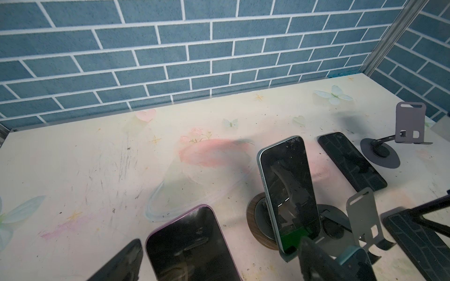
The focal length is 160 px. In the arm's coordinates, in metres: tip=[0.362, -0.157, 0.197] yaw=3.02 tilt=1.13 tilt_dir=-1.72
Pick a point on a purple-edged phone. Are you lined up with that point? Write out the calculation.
Purple-edged phone: pixel (188, 252)
Where the gripper would land if lowered straight down: (213, 262)
Offset right in the image ~ -0.025 m
Offset up in the image ~ 0.007 m
Image right, in the arm's axes = (cos(yaw), sin(yaw)) = (cos(3.02), sin(3.02)) = (-0.993, 0.121)
Image up, in the arm's axes = (-sin(yaw), cos(yaw)) = (-0.121, -0.993)
Move = offset right * image right + offset up * image up = -0.025 * (-0.993, 0.121) + 0.007 * (-0.121, -0.993) = (0.024, -0.010) m
New position = tip + move = (0.362, -0.157) + (0.024, -0.010) = (0.386, -0.167) m
Distance to move = sqrt(0.024**2 + (-0.010)**2) = 0.026 m
Lined up (within 0.02 m)? 0.026 >= 0.02, so no
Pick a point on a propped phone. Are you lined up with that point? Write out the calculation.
Propped phone: pixel (282, 159)
Where the gripper would land if lowered straight down: (213, 262)
Offset right in the image ~ 0.087 m
Offset up in the image ~ 0.102 m
Image right, in the arm's axes = (cos(yaw), sin(yaw)) = (cos(3.02), sin(3.02)) = (-0.993, 0.121)
Image up, in the arm's axes = (-sin(yaw), cos(yaw)) = (-0.121, -0.993)
Move = offset right * image right + offset up * image up = 0.087 * (-0.993, 0.121) + 0.102 * (-0.121, -0.993) = (-0.099, -0.091) m
New position = tip + move = (0.362, -0.157) + (-0.099, -0.091) = (0.263, -0.248) m
Distance to move = sqrt((-0.099)**2 + (-0.091)**2) = 0.134 m
Lined up (within 0.02 m)? 0.134 >= 0.02, so no
